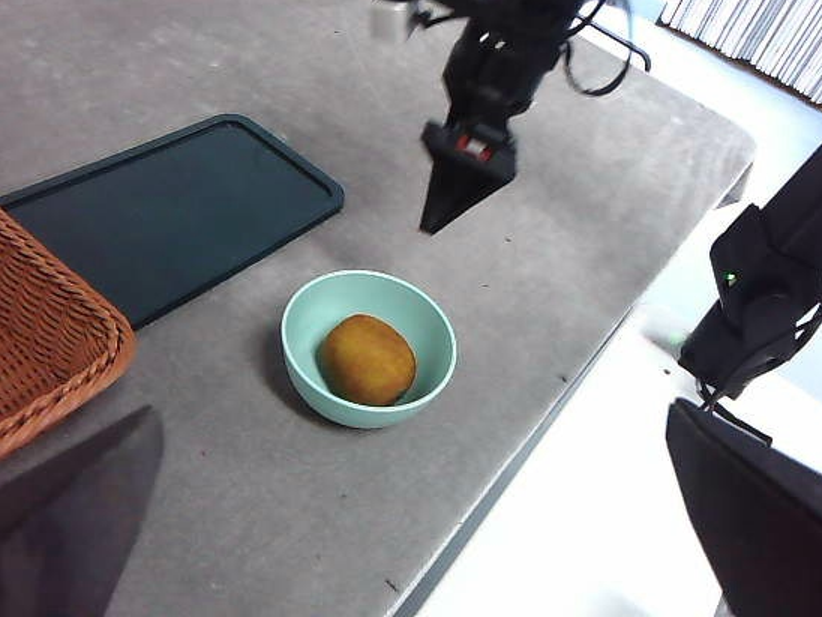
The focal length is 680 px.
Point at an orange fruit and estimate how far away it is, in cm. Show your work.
Pixel: (365, 358)
Edges: (332, 329), (400, 397)
Apparent size = √((400 - 332)² + (397 - 329)²) = 96 px
Actual size ≈ 6.8 cm
Distance = focal length · actual size / apparent size = 680 · 6.8 / 96 = 48.2 cm
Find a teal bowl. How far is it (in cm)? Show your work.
Pixel: (309, 364)
Edges: (350, 271), (389, 427)
Apparent size = √((389 - 350)² + (427 - 271)²) = 161 px
Actual size ≈ 11.9 cm
Distance = focal length · actual size / apparent size = 680 · 11.9 / 161 = 50.3 cm
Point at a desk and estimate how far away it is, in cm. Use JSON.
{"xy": [572, 242], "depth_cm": 68.4}
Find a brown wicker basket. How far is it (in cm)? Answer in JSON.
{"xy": [9, 332], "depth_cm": 44.4}
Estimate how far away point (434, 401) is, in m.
0.50
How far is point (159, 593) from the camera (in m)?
0.37
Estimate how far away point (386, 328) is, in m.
0.49
